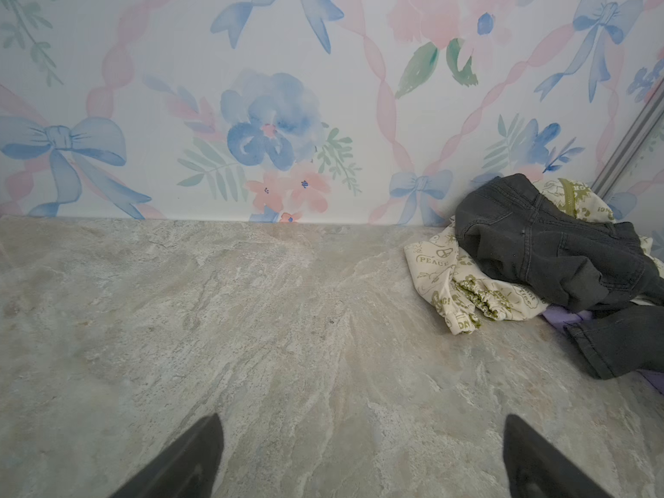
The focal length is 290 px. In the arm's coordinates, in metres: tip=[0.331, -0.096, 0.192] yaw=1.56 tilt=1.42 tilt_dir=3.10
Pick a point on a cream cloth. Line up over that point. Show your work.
Cream cloth: pixel (497, 298)
Going straight down, the gripper lands: below the picture
Offset right in the picture ≈ 0.248 m
Offset up in the picture ≈ 0.282 m
Picture right, in the arm's axes = (cos(yaw), sin(yaw)) = (cos(1.56), sin(1.56)) = (0.011, 1.000)
Picture up, in the arm's axes = (-sin(yaw), cos(yaw)) = (-1.000, 0.011)
Move = offset right * picture right + offset up * picture up = 0.248 * (0.011, 1.000) + 0.282 * (-1.000, 0.011) = (-0.279, 0.251) m
New position = tip + move = (0.331, -0.096) + (-0.279, 0.251) = (0.052, 0.155) m
Length of the move = sqrt((-0.279)^2 + 0.251^2) = 0.375 m
Lined up before the move (within 0.02 m)? 0.375 >= 0.02, so no
